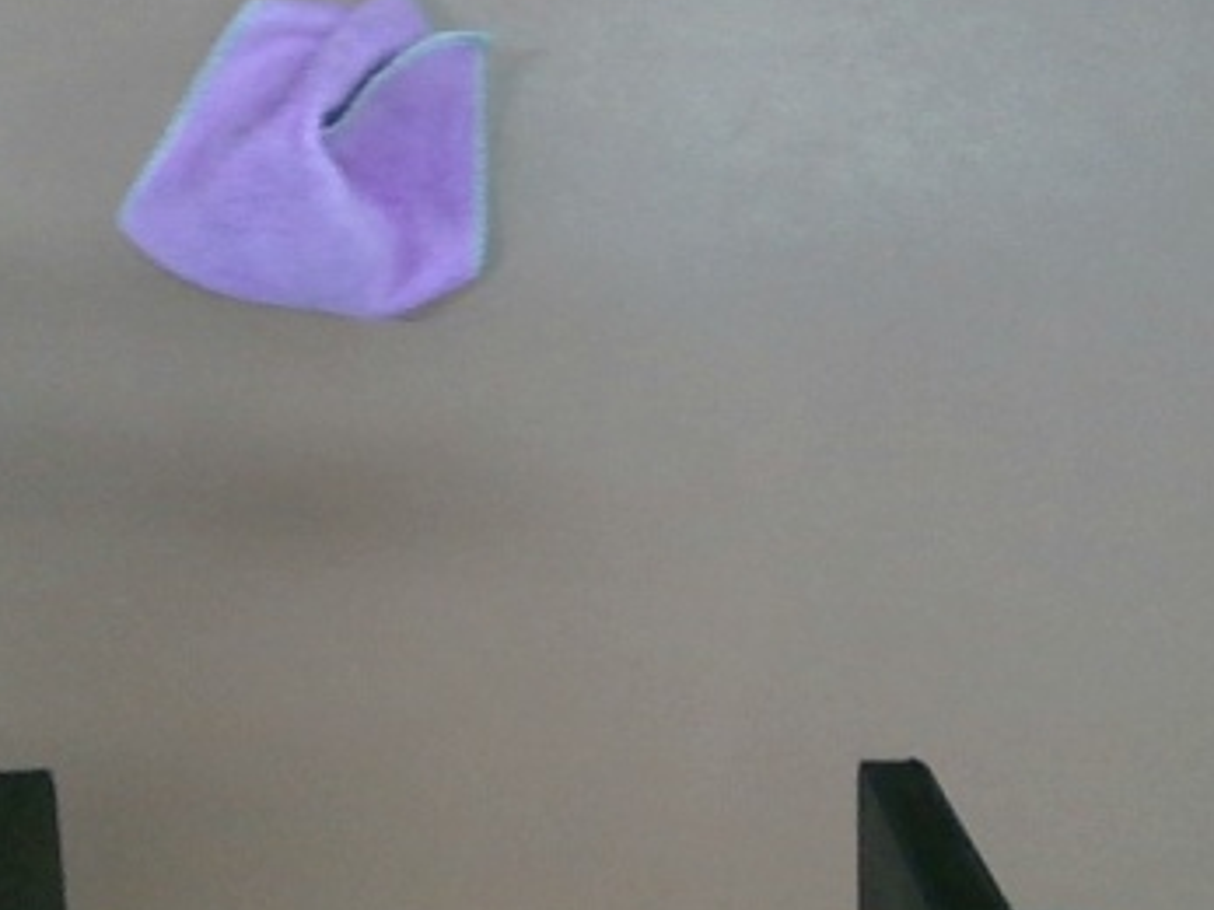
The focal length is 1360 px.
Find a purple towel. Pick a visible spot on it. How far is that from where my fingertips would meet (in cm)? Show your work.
Where the fingertips would meet: pixel (464, 778), depth ≈ 16.4 cm
Purple towel: pixel (316, 173), depth ≈ 52.1 cm
Ahead = object depth − fingertip depth = 52.1 − 16.4 = 35.7 cm
Right of the fingertips ≈ -8.0 cm
Down from the fingertips ≈ -10.3 cm
Straight-line distance = √(ahead² + right² + down²) = √(35.7² + (-8.0)² + (-10.3)²) = 38.0 cm
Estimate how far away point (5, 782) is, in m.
0.14
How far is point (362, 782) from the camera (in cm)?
60.8
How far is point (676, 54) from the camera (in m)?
0.58
